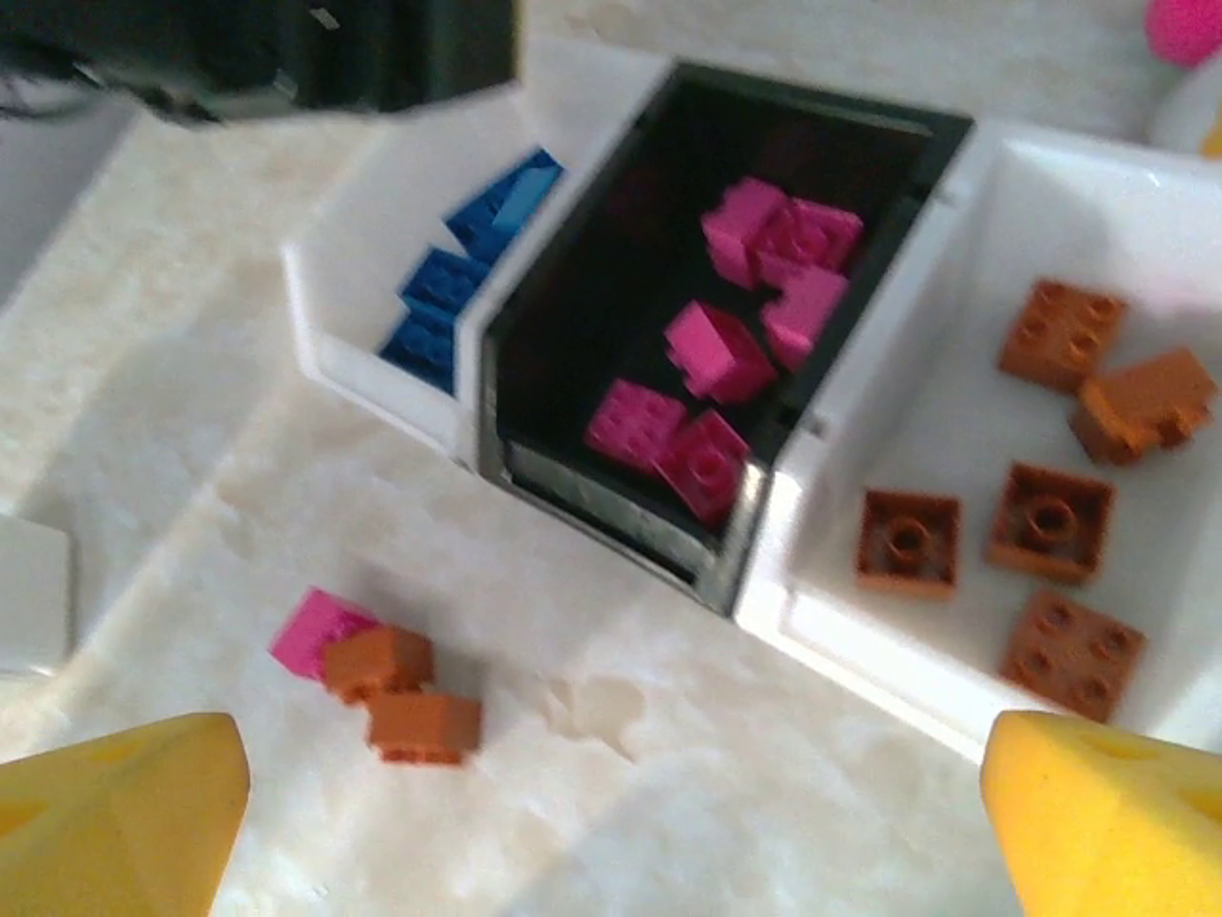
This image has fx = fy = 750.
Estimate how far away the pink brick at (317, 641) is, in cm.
28.8
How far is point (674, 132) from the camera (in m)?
0.30
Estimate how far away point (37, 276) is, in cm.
52.6
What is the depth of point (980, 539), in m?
0.27
